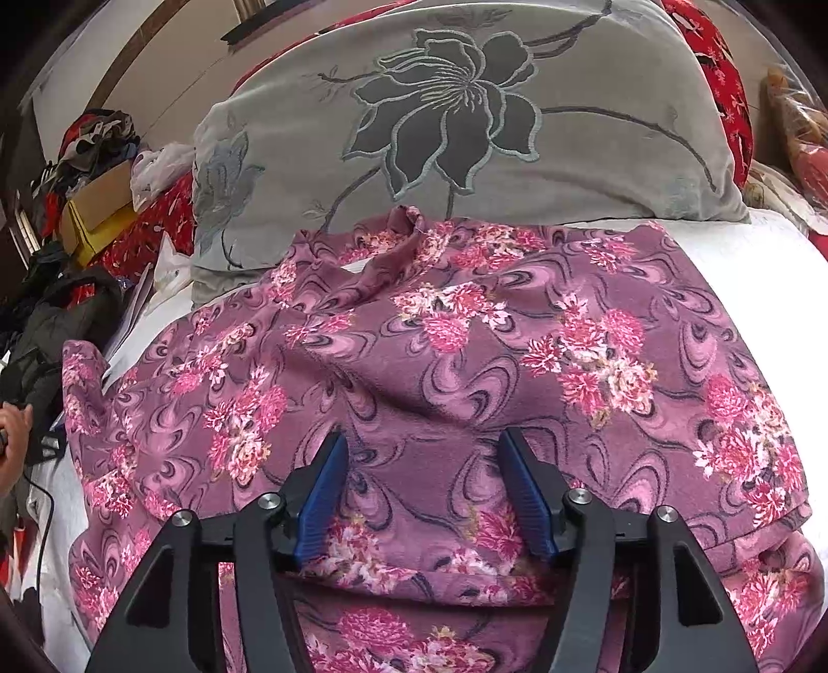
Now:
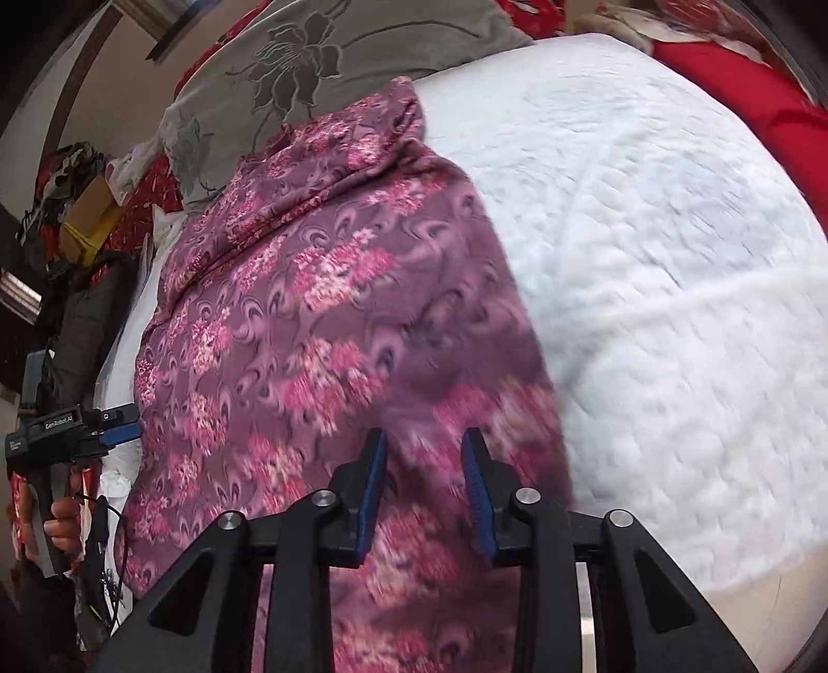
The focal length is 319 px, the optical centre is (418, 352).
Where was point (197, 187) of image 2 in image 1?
[217, 248]
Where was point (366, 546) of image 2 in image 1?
on the gripper
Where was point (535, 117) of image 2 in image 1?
out of view
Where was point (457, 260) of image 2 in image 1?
out of view
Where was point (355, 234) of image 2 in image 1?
out of view
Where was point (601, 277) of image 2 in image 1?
out of view
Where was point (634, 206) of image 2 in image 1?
out of view
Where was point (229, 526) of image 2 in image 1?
on the gripper
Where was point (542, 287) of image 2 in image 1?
out of view
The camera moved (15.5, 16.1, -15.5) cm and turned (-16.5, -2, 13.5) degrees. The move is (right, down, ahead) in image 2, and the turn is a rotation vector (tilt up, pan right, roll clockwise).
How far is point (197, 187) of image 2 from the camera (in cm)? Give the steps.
Same point in image 1: (217, 248)
Lens distortion: too large to triangulate
Depth by eye ≈ 42.1 cm
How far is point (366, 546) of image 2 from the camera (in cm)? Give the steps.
Same point in image 1: it moves with the camera, so can't triangulate
Depth by eye ≈ 6.8 cm
